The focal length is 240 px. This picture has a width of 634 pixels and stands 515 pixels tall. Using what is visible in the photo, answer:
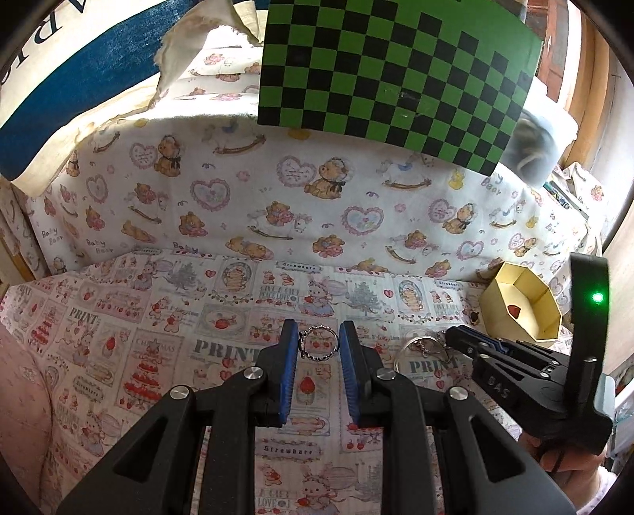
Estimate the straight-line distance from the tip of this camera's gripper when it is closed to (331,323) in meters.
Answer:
0.074

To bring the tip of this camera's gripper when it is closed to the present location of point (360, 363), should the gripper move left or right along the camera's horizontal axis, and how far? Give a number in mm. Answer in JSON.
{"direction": "right", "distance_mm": 18}

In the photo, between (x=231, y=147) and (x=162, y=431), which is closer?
(x=162, y=431)

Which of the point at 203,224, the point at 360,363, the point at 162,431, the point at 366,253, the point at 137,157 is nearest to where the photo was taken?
the point at 162,431

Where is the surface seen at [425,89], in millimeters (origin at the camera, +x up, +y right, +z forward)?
(101, 64, 104)

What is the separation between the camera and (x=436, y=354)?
0.193 meters

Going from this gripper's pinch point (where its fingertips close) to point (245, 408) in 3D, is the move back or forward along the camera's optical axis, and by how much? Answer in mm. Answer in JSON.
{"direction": "back", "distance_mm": 68}

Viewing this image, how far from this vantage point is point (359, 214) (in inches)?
7.95

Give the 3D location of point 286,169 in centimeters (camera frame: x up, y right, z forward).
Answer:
(7.0, -2.2, 16.9)

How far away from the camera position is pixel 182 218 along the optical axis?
0.199 meters

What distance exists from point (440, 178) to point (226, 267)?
0.209 m

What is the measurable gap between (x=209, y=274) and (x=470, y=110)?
25.1 centimetres

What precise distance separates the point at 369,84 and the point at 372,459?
238mm

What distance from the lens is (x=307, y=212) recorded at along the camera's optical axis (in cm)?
19.9

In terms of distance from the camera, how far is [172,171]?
0.540ft

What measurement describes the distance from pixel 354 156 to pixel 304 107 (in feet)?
0.185

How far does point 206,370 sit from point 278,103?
0.182 meters

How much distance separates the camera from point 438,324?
0.216m

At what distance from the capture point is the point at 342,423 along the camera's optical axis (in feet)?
0.473

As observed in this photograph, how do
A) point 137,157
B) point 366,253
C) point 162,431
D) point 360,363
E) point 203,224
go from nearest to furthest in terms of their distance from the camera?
point 162,431 → point 360,363 → point 137,157 → point 203,224 → point 366,253

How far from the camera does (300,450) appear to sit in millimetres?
126

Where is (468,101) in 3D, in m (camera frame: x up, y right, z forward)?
(0.102, 0.096, 0.103)

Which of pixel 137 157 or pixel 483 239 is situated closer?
pixel 137 157

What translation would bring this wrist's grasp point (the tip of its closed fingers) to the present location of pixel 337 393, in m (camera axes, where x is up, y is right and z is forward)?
(-0.059, 0.017, 0.029)

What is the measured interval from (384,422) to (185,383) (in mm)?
143

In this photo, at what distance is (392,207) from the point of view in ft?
0.646

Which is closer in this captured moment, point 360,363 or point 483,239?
point 360,363
